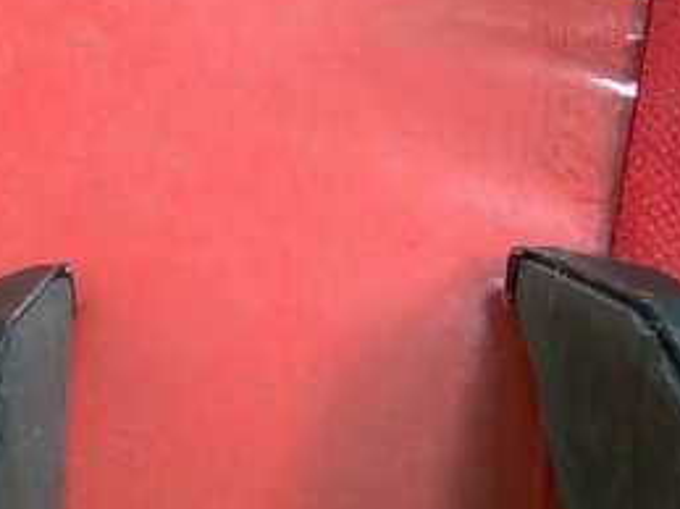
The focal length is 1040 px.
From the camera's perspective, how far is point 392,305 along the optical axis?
114mm

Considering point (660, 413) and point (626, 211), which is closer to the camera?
point (660, 413)

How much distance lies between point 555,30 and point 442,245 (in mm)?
36

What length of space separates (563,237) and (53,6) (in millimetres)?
68

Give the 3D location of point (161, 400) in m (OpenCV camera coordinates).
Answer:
(-0.018, 0.015, 0.105)

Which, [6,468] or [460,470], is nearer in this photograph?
[6,468]

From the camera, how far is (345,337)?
11.1 centimetres

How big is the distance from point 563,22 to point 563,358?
2.12 inches

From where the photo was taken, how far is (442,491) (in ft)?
0.34

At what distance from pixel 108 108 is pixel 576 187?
0.06m

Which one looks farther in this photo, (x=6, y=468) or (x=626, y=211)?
(x=626, y=211)

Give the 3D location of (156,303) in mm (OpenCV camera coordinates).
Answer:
(-20, 5, 111)

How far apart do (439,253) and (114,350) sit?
0.04m

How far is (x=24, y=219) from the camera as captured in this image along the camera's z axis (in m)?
0.11

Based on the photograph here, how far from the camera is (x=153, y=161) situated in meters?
0.12

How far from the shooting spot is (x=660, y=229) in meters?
0.12

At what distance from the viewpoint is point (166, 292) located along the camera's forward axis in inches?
4.39

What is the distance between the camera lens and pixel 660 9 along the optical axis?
0.445 feet

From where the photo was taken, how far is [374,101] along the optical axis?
12.7cm

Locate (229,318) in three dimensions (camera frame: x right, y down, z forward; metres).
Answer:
(-0.012, 0.007, 0.111)

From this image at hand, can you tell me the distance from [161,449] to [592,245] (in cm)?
5.3
